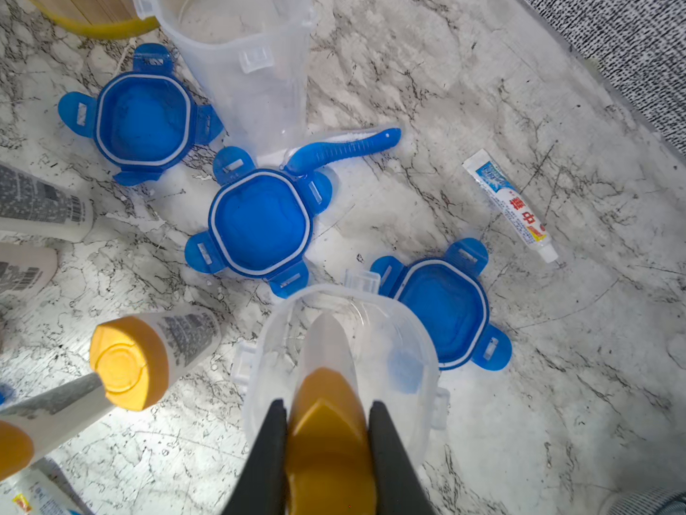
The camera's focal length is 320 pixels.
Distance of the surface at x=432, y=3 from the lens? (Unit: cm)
30.9
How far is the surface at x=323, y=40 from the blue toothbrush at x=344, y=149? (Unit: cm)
11.0
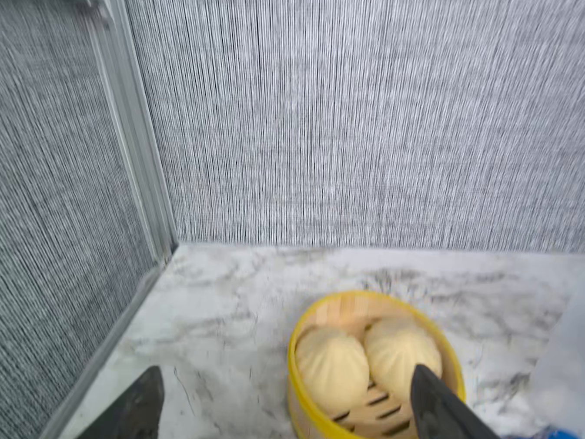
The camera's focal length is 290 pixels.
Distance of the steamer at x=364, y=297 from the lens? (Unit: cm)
34.3
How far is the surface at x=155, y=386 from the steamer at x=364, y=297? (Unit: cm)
28.7
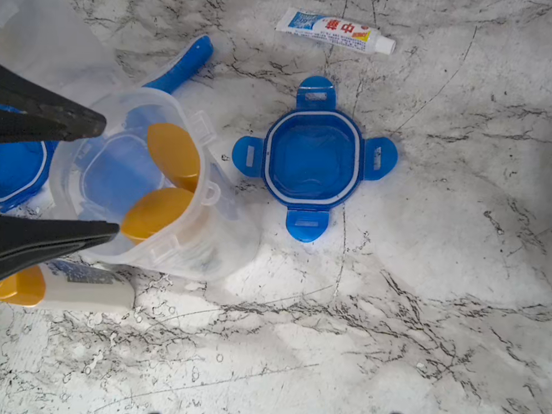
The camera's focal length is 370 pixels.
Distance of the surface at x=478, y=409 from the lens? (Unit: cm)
24.5
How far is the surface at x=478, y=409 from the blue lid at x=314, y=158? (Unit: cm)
20.8
